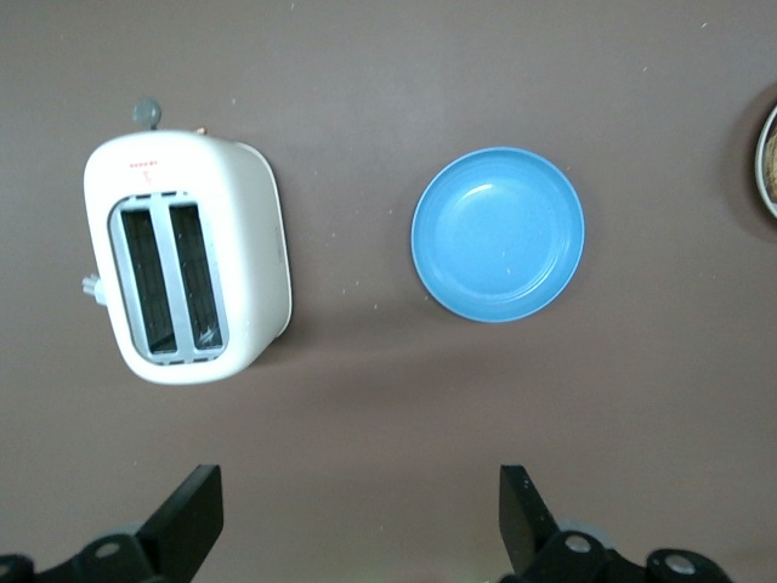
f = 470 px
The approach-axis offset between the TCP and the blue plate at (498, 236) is 40 centimeters.
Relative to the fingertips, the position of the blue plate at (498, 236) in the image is higher.
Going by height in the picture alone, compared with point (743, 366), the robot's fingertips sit lower.
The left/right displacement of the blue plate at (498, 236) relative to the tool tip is 13 centimeters right.
